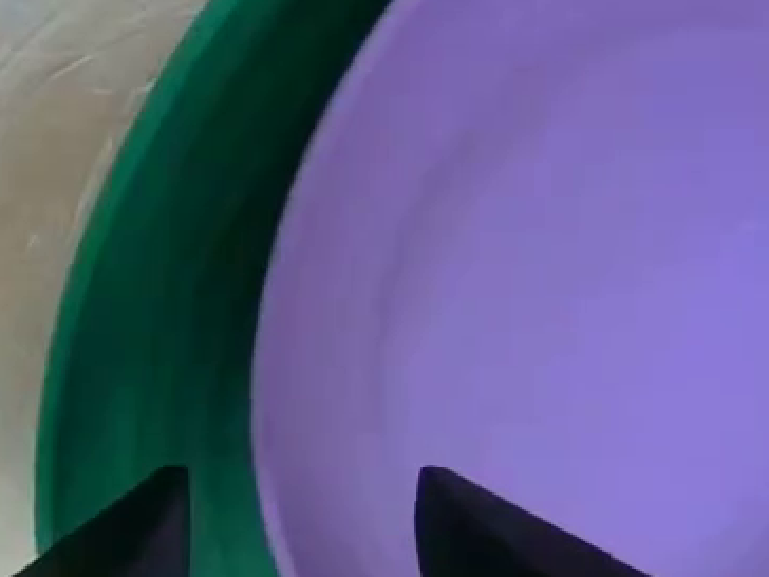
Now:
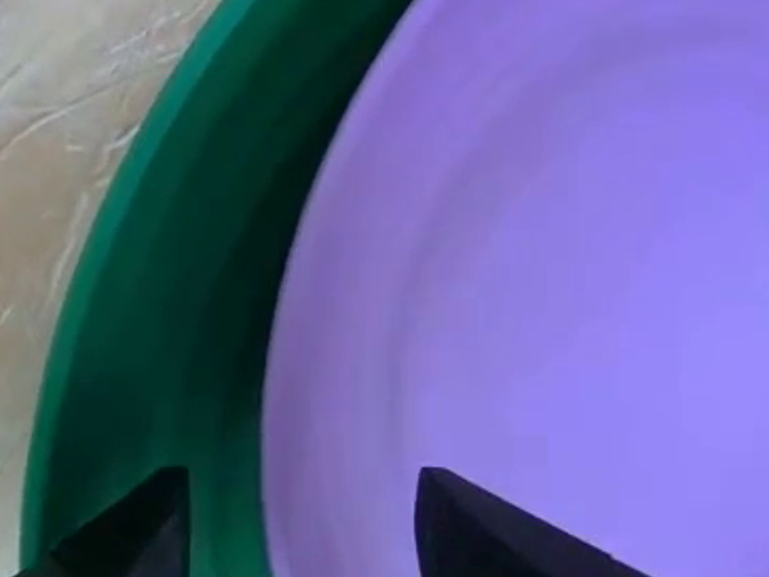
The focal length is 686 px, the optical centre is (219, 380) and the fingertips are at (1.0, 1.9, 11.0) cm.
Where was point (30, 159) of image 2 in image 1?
[61, 100]
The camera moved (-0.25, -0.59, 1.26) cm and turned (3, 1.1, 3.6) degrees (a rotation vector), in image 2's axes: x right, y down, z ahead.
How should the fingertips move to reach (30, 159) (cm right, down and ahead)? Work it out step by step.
Same point in image 1: (61, 100)
Lens distortion: small
With the camera's turn undone = (61, 100) rotated by (-3, -1.1, -3.6) degrees = (34, 150)
Parallax in y = 150 − 159 = -9 px, too small to triangulate
Estimated depth ≈ 11.6 cm
Right of the camera = (x − centre x) × depth / focal length = (30 − 219) × 11.6 / 686 = -3.2 cm
Down from the camera = (y − centre y) × depth / focal length = (159 − 380) × 11.6 / 686 = -3.7 cm
From the fingertips = (right, down, depth) − fingertips = (-3.2, -3.7, 11.6) − (1.0, 1.9, 11.0) = (-4.2, -5.6, 0.6) cm
Would closing now pinch that exact spot? no
